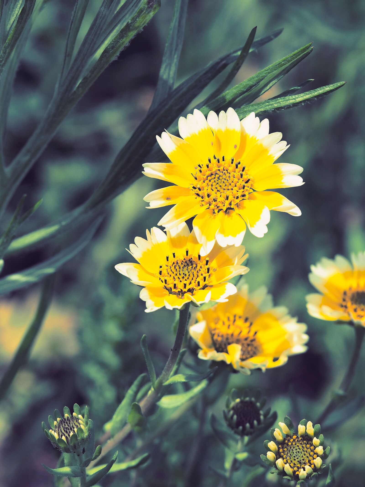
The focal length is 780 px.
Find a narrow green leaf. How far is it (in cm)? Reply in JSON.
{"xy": [288, 101], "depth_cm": 20.7}
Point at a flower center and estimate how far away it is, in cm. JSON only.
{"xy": [221, 184], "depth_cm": 21.8}
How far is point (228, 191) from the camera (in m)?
0.215
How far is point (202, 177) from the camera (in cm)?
21.8
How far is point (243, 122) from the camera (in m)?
0.210
